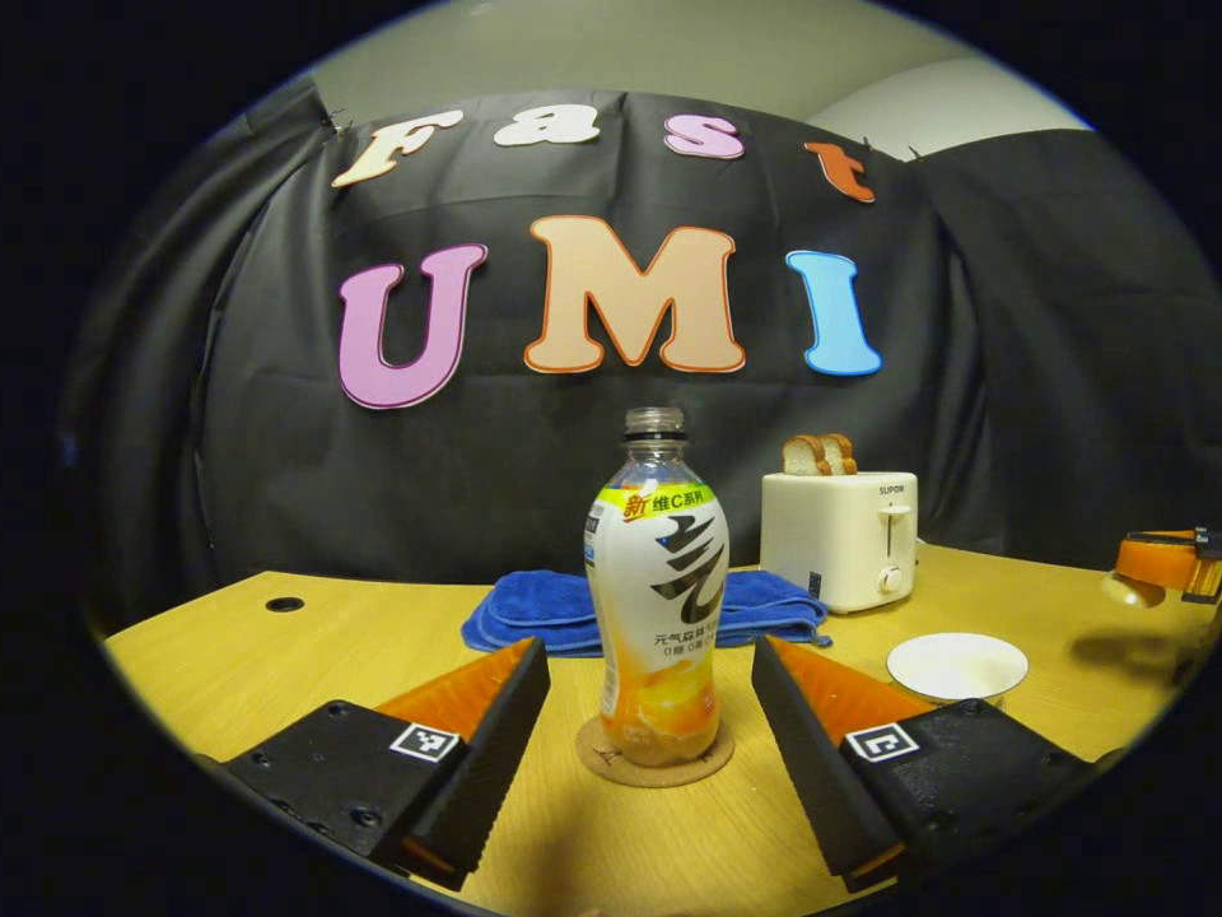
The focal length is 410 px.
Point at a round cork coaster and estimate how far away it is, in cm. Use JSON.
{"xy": [606, 762], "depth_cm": 15.3}
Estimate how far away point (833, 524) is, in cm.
37.3
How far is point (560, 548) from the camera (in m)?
0.60
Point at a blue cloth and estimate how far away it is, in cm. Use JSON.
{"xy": [537, 603], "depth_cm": 38.9}
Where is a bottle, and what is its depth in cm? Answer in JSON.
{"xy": [657, 526], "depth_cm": 15.7}
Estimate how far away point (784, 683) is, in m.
0.11
